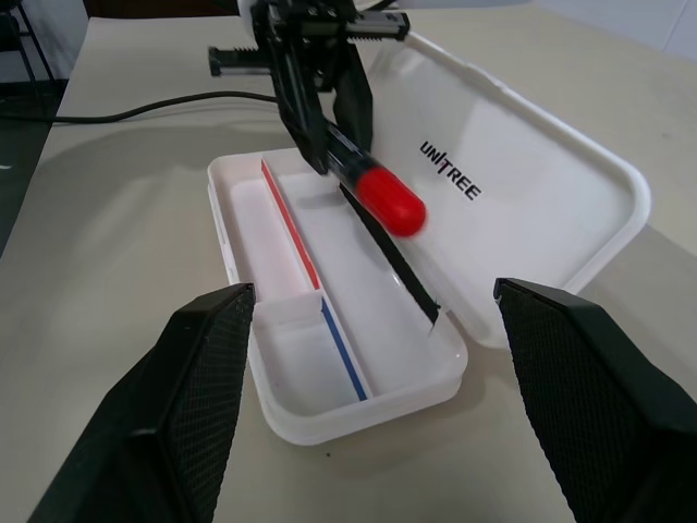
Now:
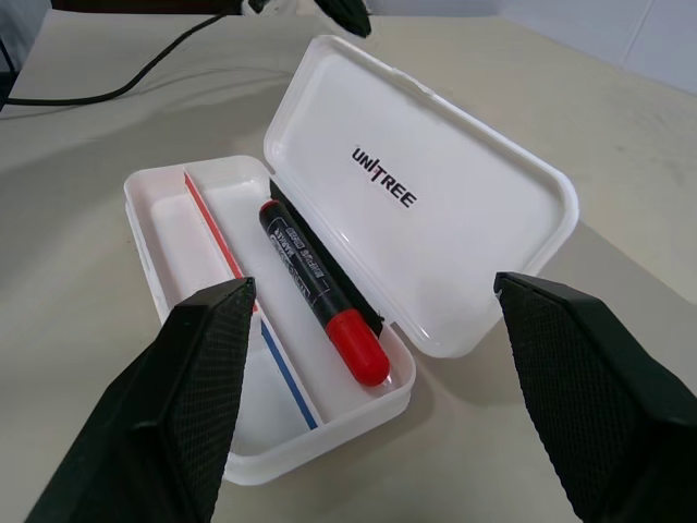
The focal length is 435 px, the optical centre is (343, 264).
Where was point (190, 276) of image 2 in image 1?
[259, 252]
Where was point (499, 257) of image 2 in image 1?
[560, 250]
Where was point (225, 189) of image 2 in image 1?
[298, 176]
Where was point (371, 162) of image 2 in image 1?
[439, 155]
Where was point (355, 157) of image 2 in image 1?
[423, 150]
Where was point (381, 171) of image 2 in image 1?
[448, 164]
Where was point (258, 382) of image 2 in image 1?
[319, 353]
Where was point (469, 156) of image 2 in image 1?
[537, 151]
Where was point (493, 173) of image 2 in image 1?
[561, 168]
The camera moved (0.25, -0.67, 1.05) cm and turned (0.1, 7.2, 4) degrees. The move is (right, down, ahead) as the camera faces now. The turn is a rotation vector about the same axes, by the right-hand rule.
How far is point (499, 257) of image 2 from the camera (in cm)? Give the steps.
Same point in image 1: (560, 250)
Lens distortion: small
Corrected for the turn = (560, 250) rotated by (-0.1, -7.2, -4) degrees = (494, 239)
Disparity in y = 239 - 257 = -18 px
Pixels from centre = 239 - 264 = -25 px
Depth = (focal length * move down - pixels from centre * move ahead) / disparity = (435 * (-0.67) - (-25) * 1.05) / (-18) = (-291.45 - (-26.25)) / (-18) = -265.2 / (-18) = 14.7 cm
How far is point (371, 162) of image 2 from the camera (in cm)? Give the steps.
Same point in image 1: (439, 155)
Lens distortion: small
Corrected for the turn = (439, 155) rotated by (-0.1, -7.2, -4) degrees = (375, 153)
Disparity in y = 153 - 162 = -9 px, too small to triangulate
Depth by eye ≈ 19.2 cm
